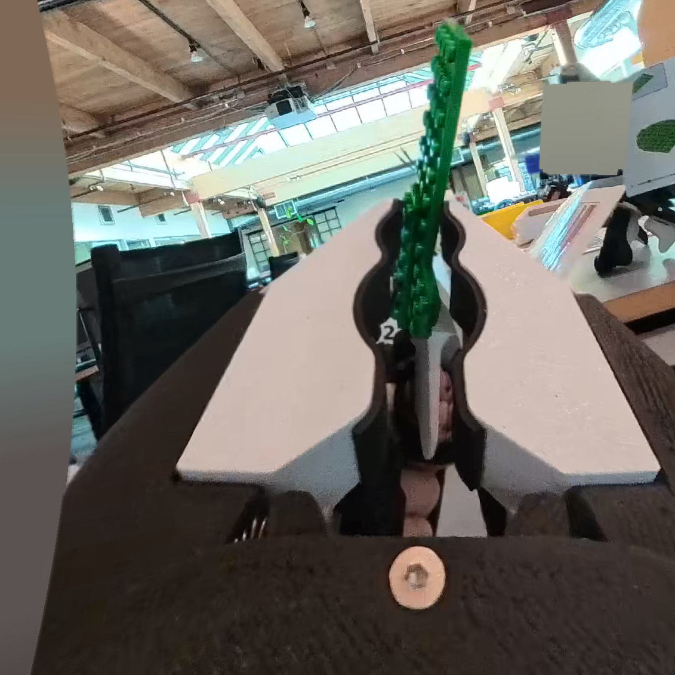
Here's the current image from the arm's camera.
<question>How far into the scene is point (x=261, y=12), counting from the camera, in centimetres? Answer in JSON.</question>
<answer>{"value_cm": 456.0}</answer>
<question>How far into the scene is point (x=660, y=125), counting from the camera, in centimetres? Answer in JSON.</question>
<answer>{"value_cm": 39.9}</answer>
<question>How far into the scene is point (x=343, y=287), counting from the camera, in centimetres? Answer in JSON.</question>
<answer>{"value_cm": 9.8}</answer>
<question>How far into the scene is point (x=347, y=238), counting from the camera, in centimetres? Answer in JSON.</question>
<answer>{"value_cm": 11.2}</answer>
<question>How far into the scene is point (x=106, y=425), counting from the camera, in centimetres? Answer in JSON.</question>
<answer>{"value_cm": 102.6}</answer>
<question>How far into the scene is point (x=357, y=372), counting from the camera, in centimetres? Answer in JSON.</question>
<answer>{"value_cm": 8.1}</answer>
